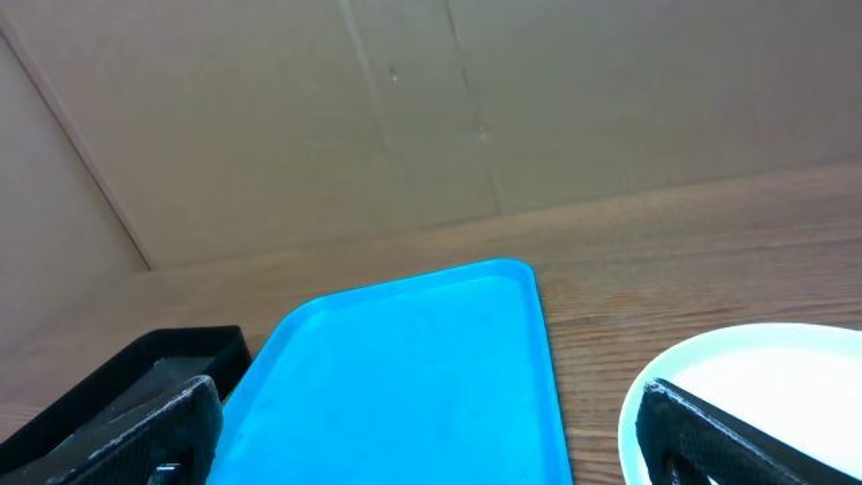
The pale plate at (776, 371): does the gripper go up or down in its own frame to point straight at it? It's down.
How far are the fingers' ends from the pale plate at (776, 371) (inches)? approx 11.1 inches
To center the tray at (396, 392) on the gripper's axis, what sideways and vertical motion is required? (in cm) It's 2.7 centimetres left and 20.0 centimetres down in the gripper's frame.
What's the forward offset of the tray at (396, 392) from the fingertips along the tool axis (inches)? Still 8.3 inches.
